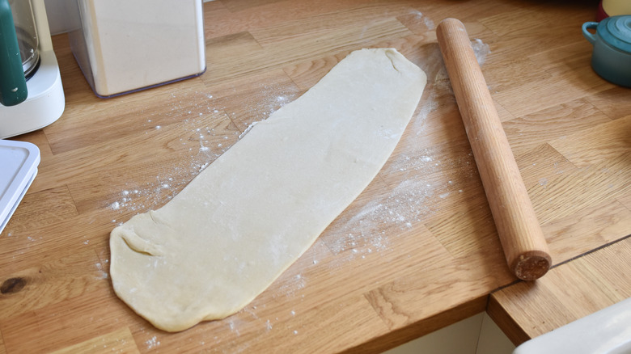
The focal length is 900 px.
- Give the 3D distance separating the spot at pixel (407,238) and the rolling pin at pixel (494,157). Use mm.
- 159 millimeters
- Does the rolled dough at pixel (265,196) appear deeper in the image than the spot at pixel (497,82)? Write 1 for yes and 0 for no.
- 0
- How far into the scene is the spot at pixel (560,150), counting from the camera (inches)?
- 47 inches
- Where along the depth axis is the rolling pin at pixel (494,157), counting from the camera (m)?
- 1.12 meters
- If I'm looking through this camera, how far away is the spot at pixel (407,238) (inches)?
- 42 inches
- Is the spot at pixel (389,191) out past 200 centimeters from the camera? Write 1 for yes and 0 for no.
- 0
